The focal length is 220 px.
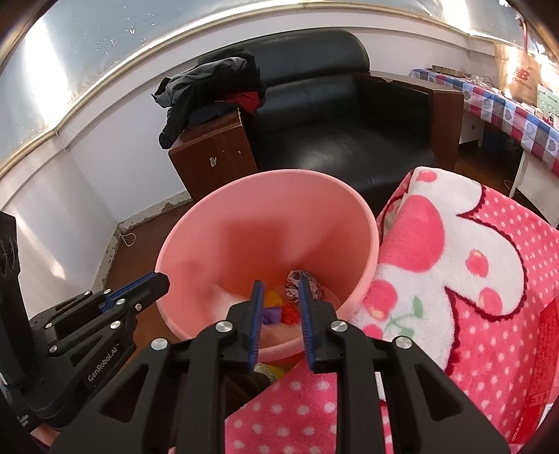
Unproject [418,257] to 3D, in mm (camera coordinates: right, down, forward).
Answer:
(124, 24, 164)

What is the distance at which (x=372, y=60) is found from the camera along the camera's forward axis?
3.033ft

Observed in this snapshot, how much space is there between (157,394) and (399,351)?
0.08m

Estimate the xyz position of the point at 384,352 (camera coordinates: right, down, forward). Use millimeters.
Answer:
(40, 47, 66)

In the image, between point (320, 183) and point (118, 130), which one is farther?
point (118, 130)

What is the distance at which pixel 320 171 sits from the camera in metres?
0.59

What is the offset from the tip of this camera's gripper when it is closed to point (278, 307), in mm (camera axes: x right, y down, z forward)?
(-4, 82, 186)

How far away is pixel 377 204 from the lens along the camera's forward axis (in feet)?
1.91

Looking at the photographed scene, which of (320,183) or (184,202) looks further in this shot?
(184,202)

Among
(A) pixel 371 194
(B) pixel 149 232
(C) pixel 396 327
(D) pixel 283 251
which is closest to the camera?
(C) pixel 396 327

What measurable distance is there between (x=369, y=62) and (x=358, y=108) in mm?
298

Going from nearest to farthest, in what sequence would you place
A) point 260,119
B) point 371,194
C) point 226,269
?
point 226,269, point 371,194, point 260,119

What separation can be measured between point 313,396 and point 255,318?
0.08m

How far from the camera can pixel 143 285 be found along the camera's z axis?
0.13m

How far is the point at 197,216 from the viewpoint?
0.26 meters

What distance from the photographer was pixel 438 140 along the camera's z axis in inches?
20.04

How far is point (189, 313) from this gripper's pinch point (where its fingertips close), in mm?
124

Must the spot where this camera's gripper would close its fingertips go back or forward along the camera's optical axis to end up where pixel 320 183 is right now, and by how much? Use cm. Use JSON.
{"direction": "forward", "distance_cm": 11.3}

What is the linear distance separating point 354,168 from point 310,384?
55.7 cm

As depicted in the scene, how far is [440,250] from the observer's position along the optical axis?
6.46 inches

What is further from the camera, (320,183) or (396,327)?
(320,183)

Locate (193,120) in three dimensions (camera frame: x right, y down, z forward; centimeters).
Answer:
(-25.6, -32.2, 53.6)

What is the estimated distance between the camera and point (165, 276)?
0.504 feet

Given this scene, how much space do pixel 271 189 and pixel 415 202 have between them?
179mm

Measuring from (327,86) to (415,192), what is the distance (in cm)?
81.2

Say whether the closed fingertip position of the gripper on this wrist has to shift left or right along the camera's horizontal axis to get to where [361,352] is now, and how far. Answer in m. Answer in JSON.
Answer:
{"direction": "right", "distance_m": 0.028}

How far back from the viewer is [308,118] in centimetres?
82.6
